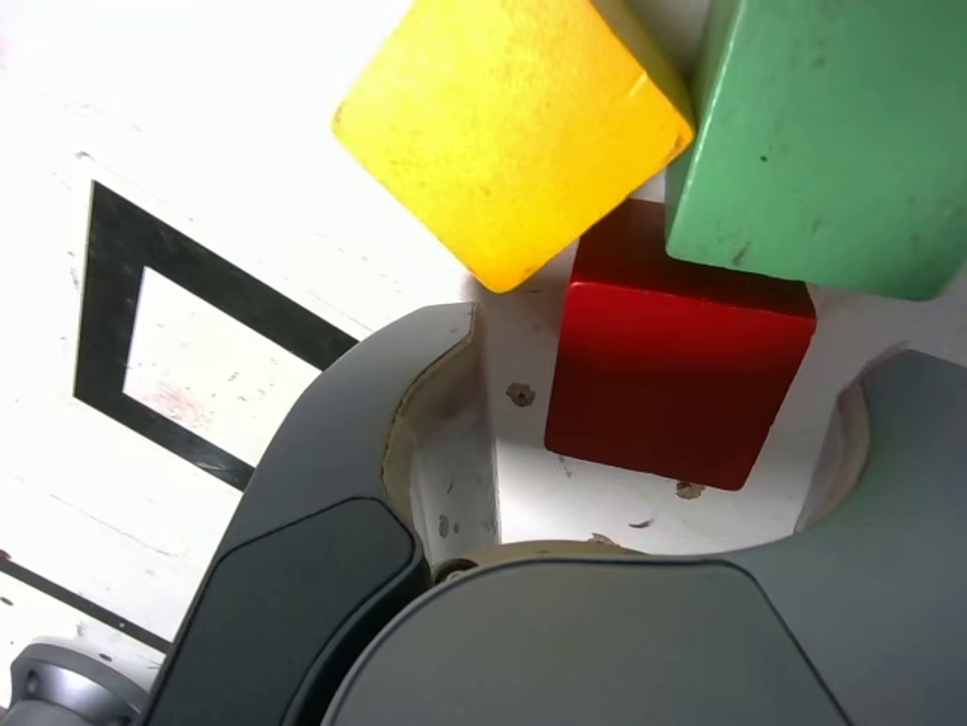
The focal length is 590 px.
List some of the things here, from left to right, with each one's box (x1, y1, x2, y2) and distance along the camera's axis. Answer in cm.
yellow block: [332, 0, 694, 292], 8.6 cm
red block: [545, 200, 814, 490], 10.1 cm
green block: [666, 0, 967, 299], 7.8 cm

